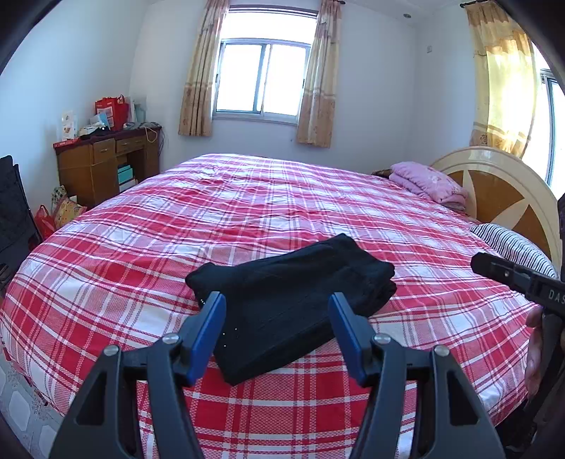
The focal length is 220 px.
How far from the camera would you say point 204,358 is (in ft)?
0.249

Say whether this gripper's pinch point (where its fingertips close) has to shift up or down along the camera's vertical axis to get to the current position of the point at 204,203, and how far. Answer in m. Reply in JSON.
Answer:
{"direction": "up", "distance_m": 0.133}

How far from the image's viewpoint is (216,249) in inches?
14.46

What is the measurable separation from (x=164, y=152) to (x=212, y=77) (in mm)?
1004

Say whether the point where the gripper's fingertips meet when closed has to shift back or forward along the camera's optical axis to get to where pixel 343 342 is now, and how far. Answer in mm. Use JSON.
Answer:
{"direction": "back", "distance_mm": 46}

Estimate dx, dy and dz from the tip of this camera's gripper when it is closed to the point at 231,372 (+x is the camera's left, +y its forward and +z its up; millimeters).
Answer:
(44, 53, -96)

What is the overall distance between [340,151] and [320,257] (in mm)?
2122

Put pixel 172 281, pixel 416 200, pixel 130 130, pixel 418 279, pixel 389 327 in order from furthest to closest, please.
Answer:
pixel 130 130, pixel 416 200, pixel 418 279, pixel 172 281, pixel 389 327

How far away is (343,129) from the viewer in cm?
198.8

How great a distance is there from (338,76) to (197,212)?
2.212 m

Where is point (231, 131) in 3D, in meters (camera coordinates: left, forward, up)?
(0.475, 2.049, 1.152)

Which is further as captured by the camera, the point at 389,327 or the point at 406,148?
the point at 406,148

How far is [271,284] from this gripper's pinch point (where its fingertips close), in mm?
145

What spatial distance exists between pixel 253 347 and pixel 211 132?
2300 millimetres

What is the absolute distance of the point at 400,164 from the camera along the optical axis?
134.7 cm

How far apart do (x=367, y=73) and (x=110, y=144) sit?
101.33 inches

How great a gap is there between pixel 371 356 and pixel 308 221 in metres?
0.477

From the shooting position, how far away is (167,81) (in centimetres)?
170.2

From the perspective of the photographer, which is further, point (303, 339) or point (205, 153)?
point (205, 153)

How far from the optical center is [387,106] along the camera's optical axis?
1.816m

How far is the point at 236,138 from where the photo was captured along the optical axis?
2084mm

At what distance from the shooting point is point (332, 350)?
22.8 centimetres

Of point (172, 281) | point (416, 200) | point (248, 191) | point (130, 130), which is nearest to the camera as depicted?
point (172, 281)

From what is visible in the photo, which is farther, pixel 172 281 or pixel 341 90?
pixel 341 90

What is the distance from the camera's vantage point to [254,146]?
2129 millimetres

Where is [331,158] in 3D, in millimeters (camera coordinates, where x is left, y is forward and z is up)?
(-592, 2139, 884)

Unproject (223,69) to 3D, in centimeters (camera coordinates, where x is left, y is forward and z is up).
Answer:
(57.2, 176.5, 187.1)
